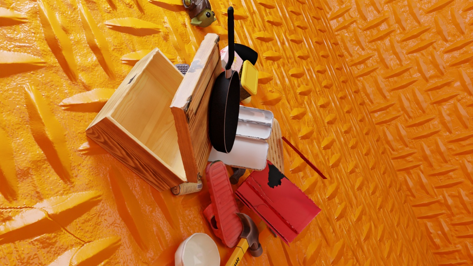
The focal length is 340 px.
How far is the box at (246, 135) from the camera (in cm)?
97.0
